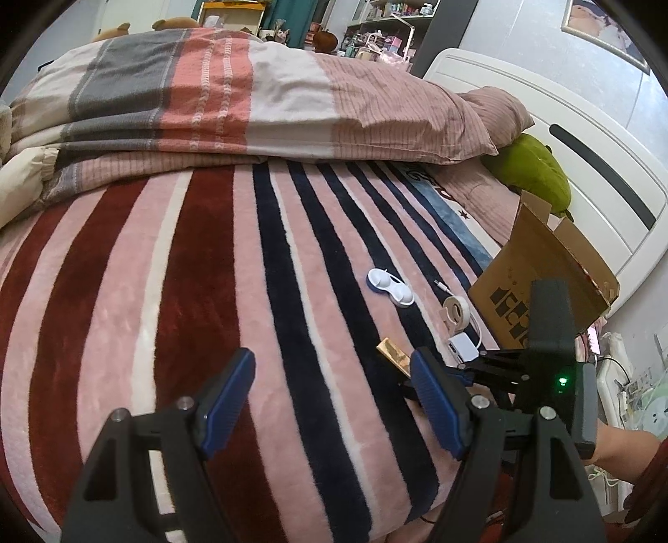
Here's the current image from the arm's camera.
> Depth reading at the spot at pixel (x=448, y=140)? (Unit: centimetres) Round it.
51
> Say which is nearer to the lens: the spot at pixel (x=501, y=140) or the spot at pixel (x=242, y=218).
spot at pixel (x=242, y=218)
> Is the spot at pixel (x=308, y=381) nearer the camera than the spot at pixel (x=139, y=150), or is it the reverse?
spot at pixel (x=308, y=381)
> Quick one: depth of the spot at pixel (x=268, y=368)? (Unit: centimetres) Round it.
19
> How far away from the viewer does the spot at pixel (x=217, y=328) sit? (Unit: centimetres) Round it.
20
